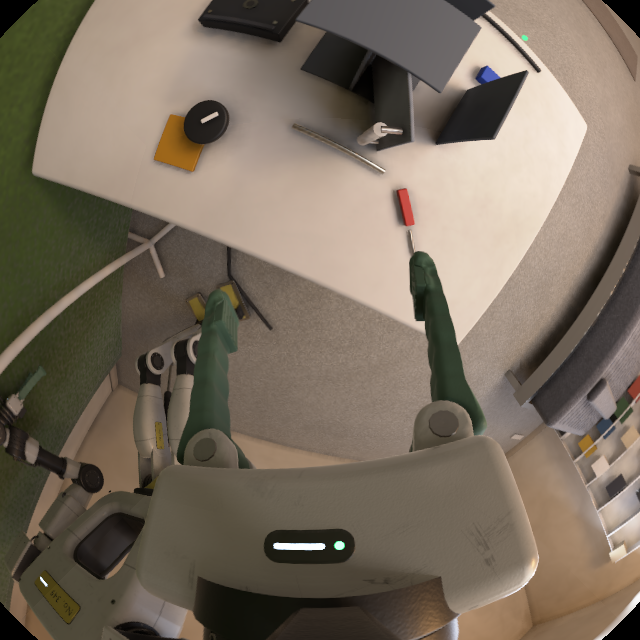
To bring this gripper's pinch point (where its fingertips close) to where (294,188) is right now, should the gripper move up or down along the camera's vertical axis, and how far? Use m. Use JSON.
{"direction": "up", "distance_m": 0.174}

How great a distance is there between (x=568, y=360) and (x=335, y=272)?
75.03 inches

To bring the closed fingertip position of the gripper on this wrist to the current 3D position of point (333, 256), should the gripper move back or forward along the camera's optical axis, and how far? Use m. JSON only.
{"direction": "forward", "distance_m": 0.234}

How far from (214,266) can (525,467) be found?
406.6 cm

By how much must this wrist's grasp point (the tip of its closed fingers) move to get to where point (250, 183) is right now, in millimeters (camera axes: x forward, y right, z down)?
(164, -104, -184)

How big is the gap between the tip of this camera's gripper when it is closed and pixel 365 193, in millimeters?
257

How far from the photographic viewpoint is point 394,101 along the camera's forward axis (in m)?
0.204

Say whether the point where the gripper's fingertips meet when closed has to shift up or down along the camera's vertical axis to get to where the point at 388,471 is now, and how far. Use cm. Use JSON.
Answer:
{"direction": "down", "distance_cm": 5.6}

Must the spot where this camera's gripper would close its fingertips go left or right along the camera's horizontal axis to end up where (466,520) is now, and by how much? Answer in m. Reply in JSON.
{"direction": "right", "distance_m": 0.030}

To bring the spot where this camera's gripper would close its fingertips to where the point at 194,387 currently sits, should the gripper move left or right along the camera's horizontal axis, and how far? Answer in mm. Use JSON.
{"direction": "left", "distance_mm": 55}

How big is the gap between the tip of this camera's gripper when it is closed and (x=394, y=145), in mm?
209

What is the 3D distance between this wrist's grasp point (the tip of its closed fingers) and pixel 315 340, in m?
1.228

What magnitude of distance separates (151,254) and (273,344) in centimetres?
81.4

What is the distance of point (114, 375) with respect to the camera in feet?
4.882

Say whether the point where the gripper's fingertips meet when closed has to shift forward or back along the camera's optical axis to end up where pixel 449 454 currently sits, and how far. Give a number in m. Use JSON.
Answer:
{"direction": "back", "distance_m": 0.127}

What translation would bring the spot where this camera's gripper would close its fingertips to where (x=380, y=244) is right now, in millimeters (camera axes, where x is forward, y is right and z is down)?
(224, 99, -102)

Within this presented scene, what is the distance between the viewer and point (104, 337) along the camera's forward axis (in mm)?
975

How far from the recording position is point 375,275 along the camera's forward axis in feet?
1.408

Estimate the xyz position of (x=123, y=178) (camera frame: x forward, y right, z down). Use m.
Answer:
(0.305, -0.340, -0.245)

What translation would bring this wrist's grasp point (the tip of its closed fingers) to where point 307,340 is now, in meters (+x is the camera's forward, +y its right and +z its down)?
(1.219, -0.067, 0.133)
